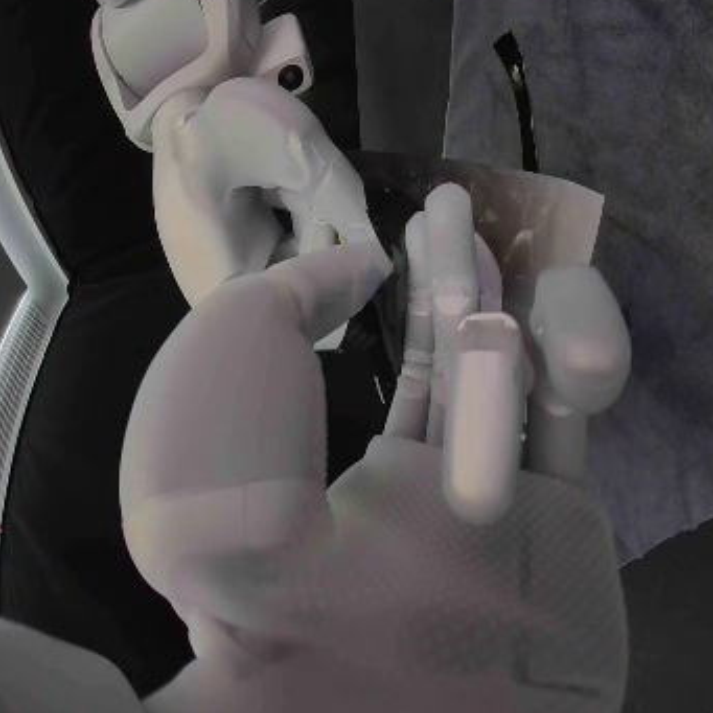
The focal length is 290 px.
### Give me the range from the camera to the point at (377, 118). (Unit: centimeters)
The point at (377, 118) sits about 44.0 cm away.

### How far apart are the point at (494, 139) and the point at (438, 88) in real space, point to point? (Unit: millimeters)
Best guess: 103 mm.

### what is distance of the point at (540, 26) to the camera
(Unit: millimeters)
Estimated at 91 mm.

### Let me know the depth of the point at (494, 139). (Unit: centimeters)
17.0 cm, roughly.

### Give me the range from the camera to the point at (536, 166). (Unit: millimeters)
I'd estimate 139 mm.

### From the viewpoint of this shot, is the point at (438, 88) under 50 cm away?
Yes

